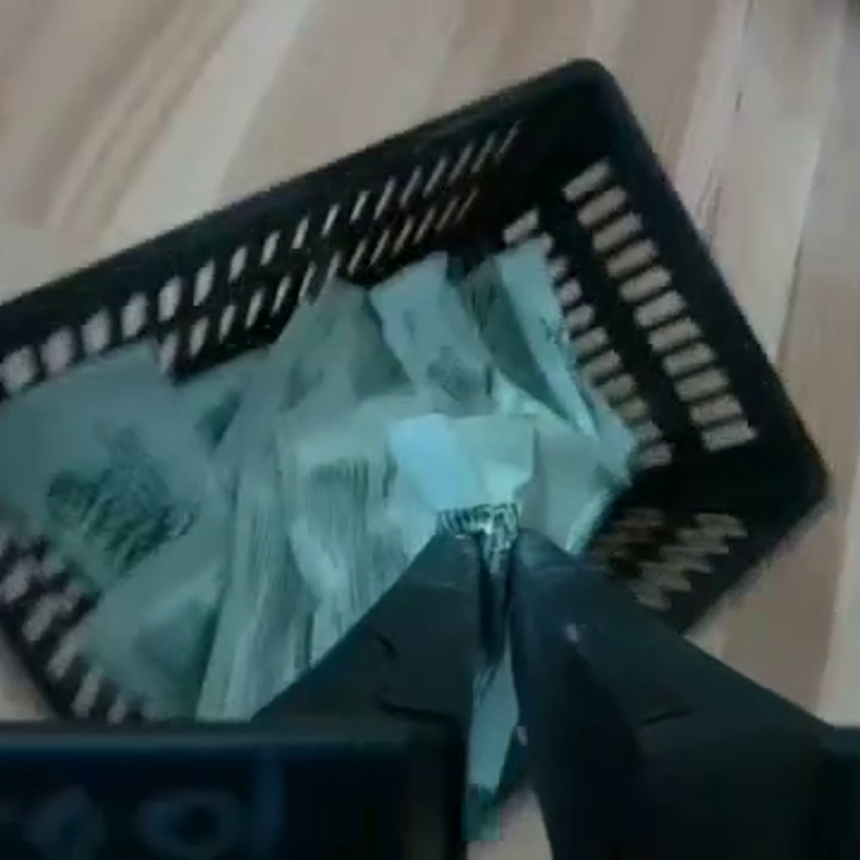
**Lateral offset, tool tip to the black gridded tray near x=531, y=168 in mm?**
15 right

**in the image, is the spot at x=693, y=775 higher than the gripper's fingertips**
no

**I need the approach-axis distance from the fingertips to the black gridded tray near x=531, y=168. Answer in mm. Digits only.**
103

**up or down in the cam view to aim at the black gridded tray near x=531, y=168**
up

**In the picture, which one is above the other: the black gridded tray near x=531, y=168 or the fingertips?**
the black gridded tray near x=531, y=168

